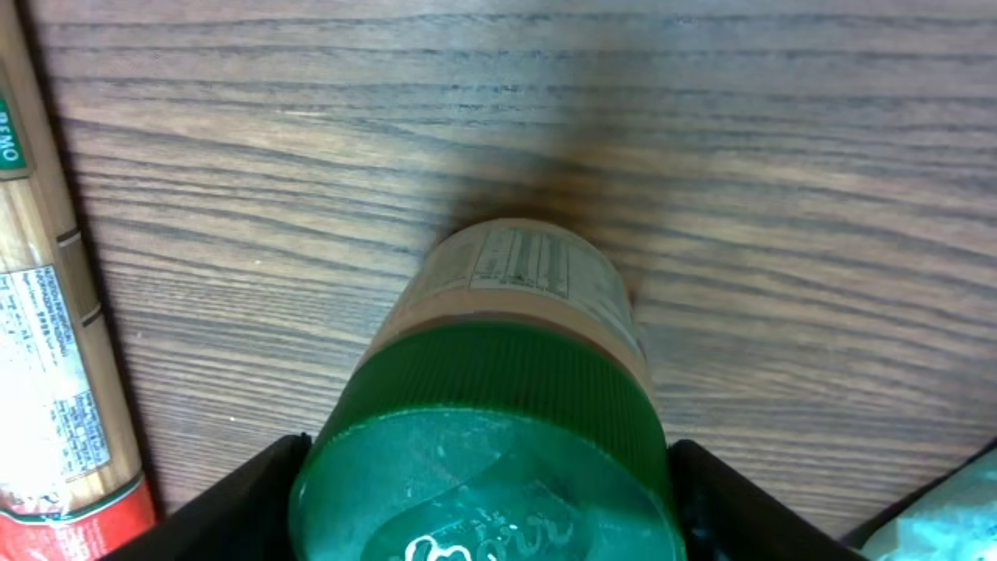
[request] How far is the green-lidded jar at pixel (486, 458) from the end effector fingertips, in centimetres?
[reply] Something like 2.2 cm.
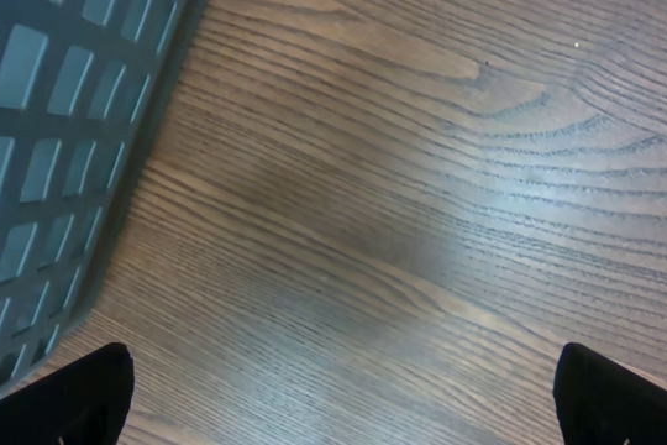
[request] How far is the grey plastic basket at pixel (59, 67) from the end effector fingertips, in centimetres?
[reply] Something like 14.3 cm.
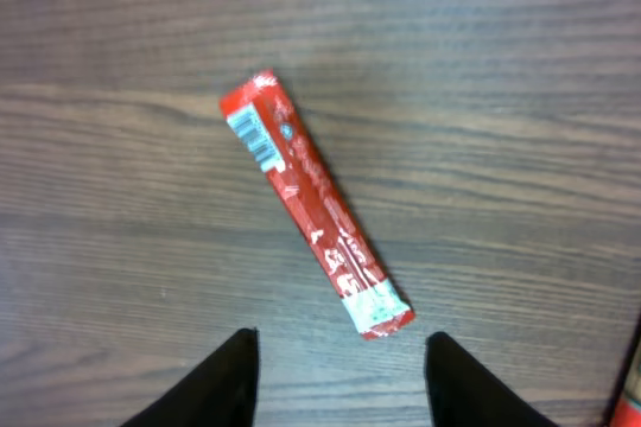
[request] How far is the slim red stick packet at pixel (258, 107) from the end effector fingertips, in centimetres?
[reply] Something like 13.4 cm.
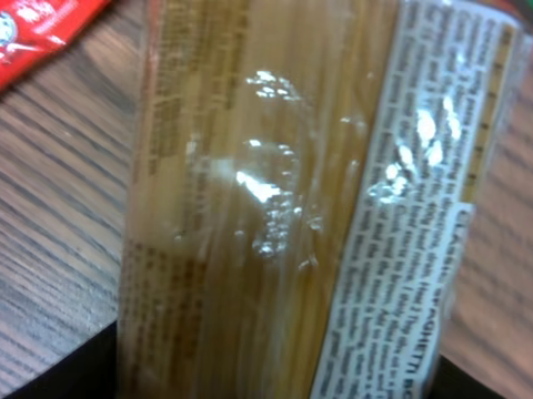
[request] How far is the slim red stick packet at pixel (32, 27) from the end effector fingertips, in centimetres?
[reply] Something like 9.0 cm.
